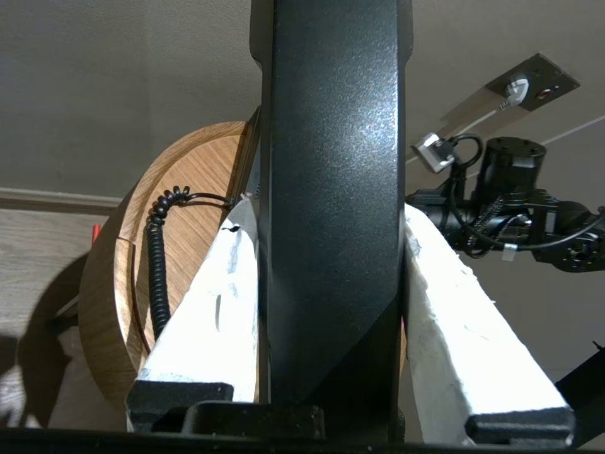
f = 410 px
the spot at x=570, y=192 camera range (inches): 34.7
the spot at x=508, y=87 distance from the spot at x=116, y=44 (inches): 23.7
foreground pick, the spot at x=96, y=35 vs the spot at x=508, y=87: spot at x=96, y=35
closer to viewer the spot at x=573, y=290 vs the spot at x=201, y=120: spot at x=201, y=120
